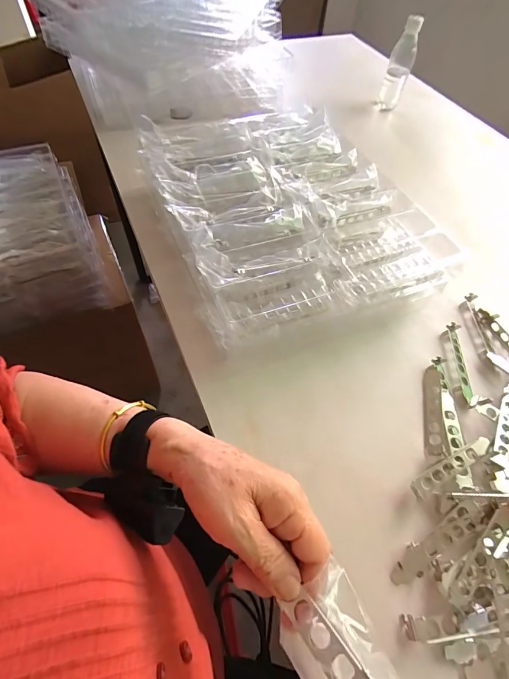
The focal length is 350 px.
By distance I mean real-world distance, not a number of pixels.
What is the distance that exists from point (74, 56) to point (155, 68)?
19.1 cm

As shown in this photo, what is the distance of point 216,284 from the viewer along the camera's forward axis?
398 mm

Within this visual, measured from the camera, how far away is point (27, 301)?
0.677 m

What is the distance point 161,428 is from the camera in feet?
0.910

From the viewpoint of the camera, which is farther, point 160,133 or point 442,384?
point 160,133

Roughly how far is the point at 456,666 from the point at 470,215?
34.65 inches

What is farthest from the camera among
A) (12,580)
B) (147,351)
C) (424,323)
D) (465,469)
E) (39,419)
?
(147,351)

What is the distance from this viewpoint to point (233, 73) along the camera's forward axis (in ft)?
2.550

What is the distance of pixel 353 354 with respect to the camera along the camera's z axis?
469 millimetres

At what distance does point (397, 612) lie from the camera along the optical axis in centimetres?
32.7

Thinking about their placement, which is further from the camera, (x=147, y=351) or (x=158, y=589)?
(x=147, y=351)

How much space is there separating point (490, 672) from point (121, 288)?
86.6cm

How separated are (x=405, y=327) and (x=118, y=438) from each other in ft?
1.340

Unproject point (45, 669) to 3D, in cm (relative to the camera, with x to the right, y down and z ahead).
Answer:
(-9.1, 14.4, 15.3)

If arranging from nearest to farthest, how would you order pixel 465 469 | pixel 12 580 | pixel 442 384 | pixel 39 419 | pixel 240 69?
pixel 12 580 → pixel 39 419 → pixel 465 469 → pixel 442 384 → pixel 240 69

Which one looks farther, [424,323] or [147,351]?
[147,351]

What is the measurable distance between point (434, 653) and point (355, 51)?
1399mm

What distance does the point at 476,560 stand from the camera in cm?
33.9

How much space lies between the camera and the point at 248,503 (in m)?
0.232

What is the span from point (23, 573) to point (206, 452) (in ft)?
0.388

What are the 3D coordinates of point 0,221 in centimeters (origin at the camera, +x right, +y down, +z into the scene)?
(-49.2, -22.9, 67.9)

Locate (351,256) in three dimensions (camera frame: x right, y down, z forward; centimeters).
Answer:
(13.6, -11.6, 48.9)

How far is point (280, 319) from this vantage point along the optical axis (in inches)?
17.25
